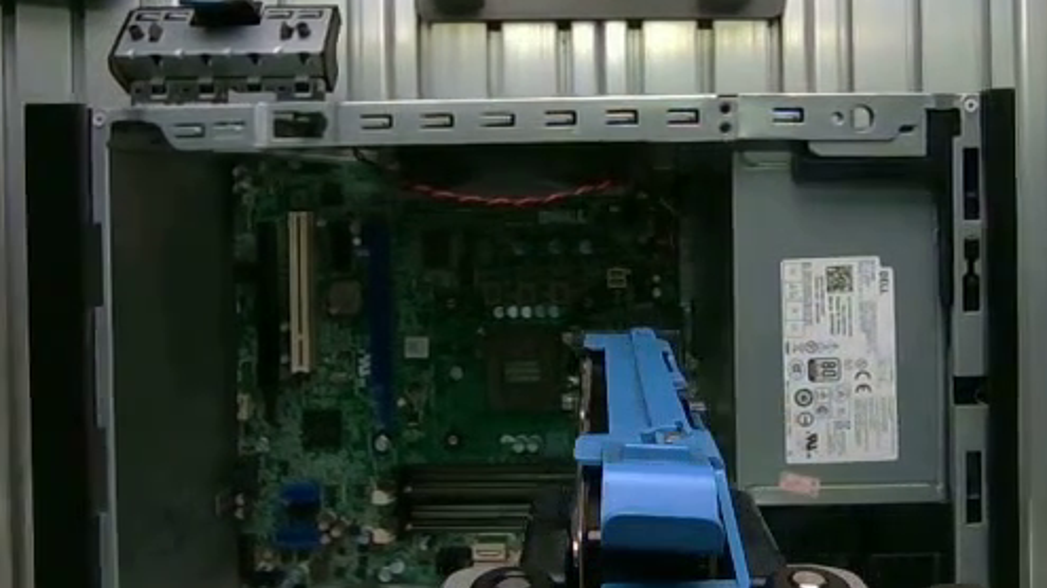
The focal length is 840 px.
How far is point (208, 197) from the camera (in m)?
0.426
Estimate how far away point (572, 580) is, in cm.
12.1
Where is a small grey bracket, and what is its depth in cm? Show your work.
Position in the image: (212, 47)
Edge pixels: (113, 48), (335, 48)
Apparent size = 335 - 113 = 222 px
Real size: about 9.1 cm
Distance = focal length * real size / apparent size = 840 * 9.1 / 222 = 34.4 cm
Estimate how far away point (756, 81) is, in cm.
47.6
